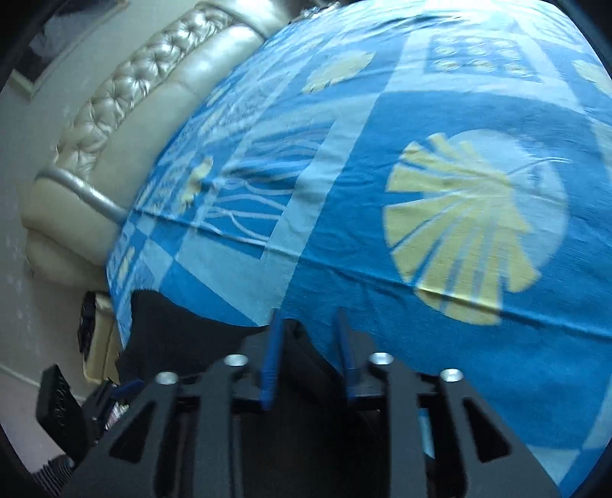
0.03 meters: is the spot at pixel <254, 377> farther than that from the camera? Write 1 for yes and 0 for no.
1
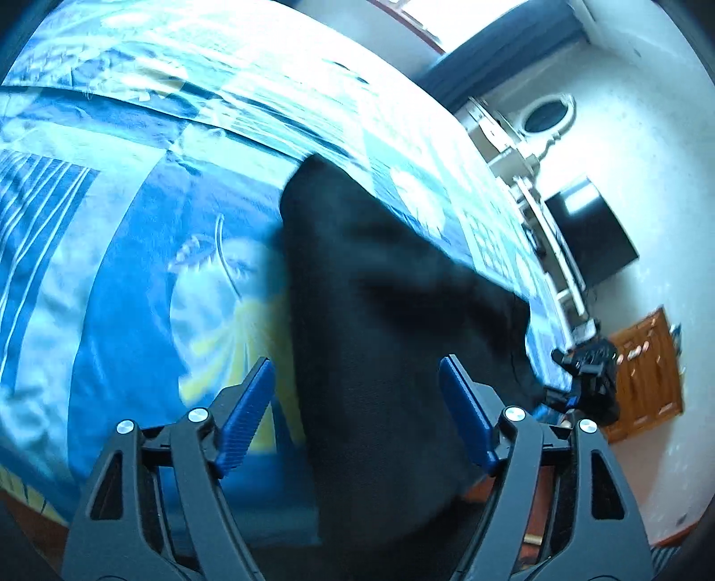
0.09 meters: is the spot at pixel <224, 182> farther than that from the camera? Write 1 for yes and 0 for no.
1
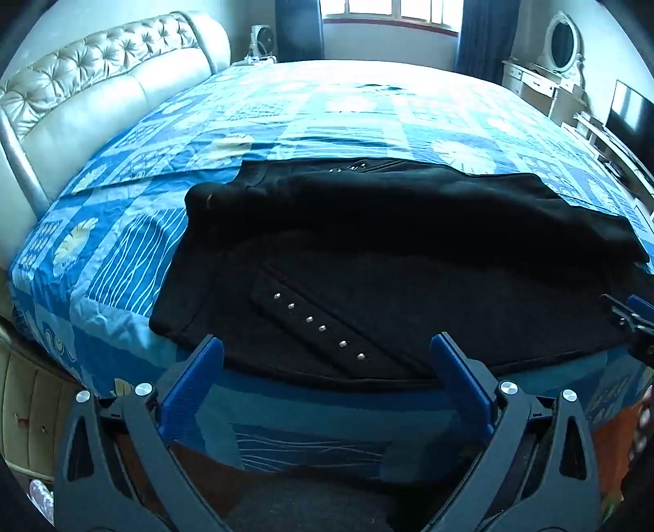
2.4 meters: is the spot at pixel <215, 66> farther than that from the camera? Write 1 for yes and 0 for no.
0
